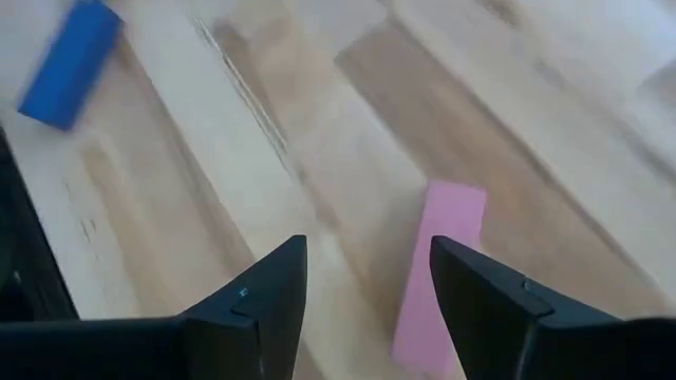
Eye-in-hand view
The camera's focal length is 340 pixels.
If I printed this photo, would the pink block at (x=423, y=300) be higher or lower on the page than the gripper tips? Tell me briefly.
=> The pink block at (x=423, y=300) is lower in the photo.
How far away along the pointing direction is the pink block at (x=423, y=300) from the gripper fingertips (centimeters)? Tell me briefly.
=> The pink block at (x=423, y=300): 2.2 centimetres.
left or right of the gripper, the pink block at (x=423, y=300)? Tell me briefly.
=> Looks like right.
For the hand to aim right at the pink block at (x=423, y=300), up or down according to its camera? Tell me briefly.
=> Down, in the image.
